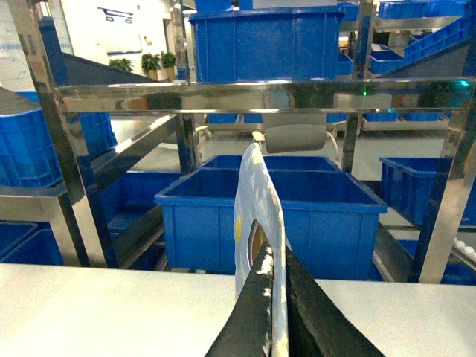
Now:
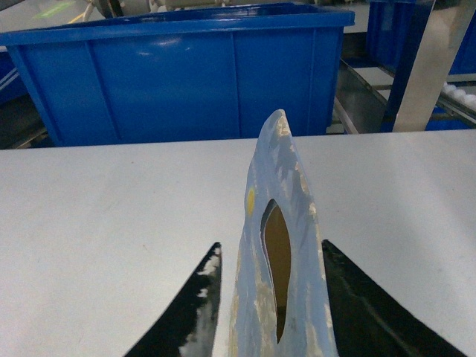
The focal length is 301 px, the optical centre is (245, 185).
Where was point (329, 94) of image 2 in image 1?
[371, 249]
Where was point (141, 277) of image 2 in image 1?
out of view
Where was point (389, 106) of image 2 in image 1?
[414, 261]
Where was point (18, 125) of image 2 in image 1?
[129, 241]
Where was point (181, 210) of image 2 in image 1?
hidden
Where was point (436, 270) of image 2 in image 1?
out of view
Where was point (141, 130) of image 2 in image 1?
hidden
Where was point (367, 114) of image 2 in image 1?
[394, 259]
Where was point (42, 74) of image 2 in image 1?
[180, 219]
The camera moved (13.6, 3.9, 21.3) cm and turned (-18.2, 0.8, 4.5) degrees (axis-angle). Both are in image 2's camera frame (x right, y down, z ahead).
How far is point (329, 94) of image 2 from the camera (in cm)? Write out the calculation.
Same point in image 1: (371, 249)
Lens distortion: small
With the camera's turn undone = (371, 249) rotated by (18.2, -0.8, -4.5) degrees = (366, 143)
Shift in y = 143 − 94 = 49 px
Pixels from centre = 143 − 185 = -42 px
Depth = (focal length × move down − pixels from centre × move ahead) ÷ shift = (301 × 3.9 − (-42) × 21.3) ÷ 49 = (1173.9 − (-894.6)) ÷ 49 = 2068.5 ÷ 49 = 42.2 cm
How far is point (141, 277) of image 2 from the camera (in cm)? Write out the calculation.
Same point in image 1: out of view, so can't triangulate
Estimated depth ≈ 24.6 cm
